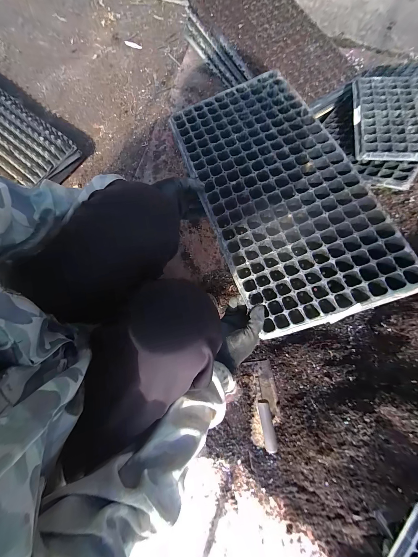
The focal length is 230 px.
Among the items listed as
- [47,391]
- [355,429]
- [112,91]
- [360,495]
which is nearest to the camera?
[47,391]

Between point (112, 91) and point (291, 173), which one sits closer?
point (291, 173)

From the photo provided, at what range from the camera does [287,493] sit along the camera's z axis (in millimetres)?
629

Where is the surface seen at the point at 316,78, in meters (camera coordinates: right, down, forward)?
(0.305, -0.583, 0.594)

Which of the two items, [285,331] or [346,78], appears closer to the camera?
[285,331]

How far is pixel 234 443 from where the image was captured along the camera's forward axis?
0.617m

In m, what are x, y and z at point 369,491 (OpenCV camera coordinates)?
(0.340, 0.445, 0.561)

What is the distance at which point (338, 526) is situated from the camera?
24.10 inches

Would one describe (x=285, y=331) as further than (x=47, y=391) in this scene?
Yes

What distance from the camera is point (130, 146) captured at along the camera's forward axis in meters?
0.701

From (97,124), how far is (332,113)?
2.518 ft

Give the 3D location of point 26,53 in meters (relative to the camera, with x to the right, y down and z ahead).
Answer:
(-0.705, -0.874, 0.741)

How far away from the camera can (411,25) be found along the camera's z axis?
789mm

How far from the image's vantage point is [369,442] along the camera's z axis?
0.508 metres

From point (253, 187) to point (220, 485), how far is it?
2.316 ft

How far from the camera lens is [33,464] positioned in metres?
0.152

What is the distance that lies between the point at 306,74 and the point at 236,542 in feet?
3.981

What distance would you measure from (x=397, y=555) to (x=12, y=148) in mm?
1207

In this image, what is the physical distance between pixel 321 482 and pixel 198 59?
130.4cm

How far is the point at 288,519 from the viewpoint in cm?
62.7

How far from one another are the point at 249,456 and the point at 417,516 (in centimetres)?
31.5

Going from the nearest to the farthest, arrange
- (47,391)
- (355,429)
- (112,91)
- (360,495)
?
(47,391) → (355,429) → (360,495) → (112,91)

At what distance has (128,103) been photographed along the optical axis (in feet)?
2.387
